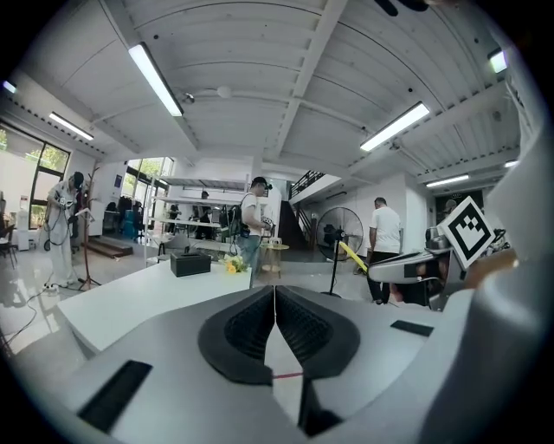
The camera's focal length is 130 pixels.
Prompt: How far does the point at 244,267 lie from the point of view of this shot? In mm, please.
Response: 773

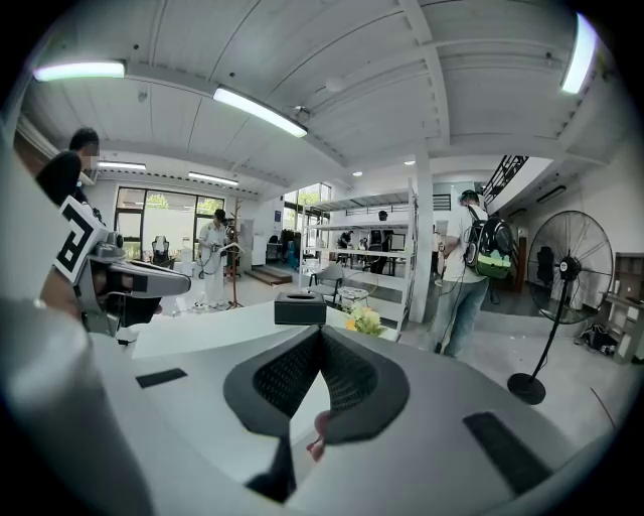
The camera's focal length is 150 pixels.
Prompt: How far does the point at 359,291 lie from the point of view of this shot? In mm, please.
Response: 2011

